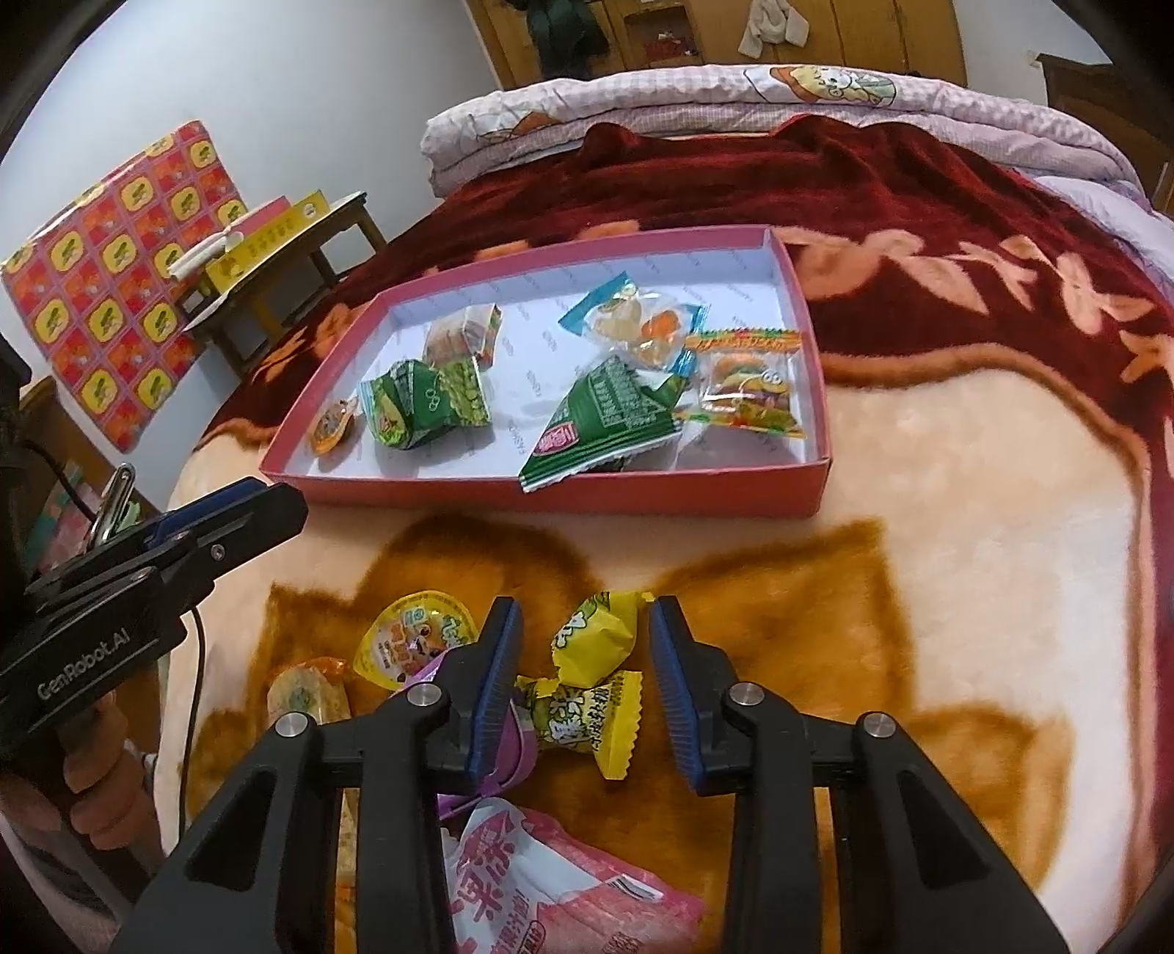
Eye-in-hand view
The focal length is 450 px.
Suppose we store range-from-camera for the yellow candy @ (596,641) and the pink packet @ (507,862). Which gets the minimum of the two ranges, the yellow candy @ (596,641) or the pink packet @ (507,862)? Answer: the pink packet
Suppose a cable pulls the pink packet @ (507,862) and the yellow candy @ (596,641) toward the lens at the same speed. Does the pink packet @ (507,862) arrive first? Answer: yes
